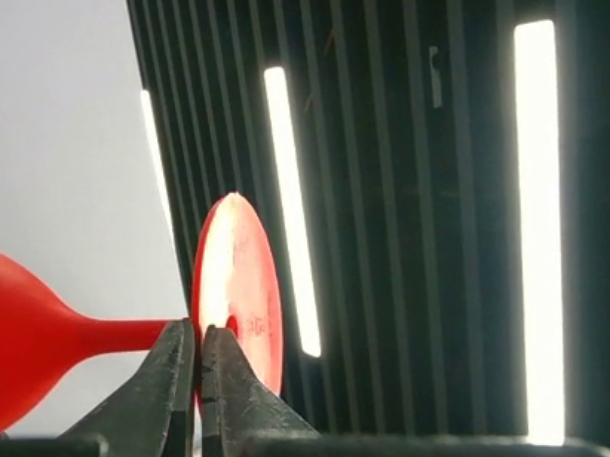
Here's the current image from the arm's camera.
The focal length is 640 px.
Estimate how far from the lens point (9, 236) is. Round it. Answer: 78 cm
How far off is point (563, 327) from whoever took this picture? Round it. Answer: 181 cm
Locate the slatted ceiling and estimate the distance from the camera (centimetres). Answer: (466, 193), 198 cm
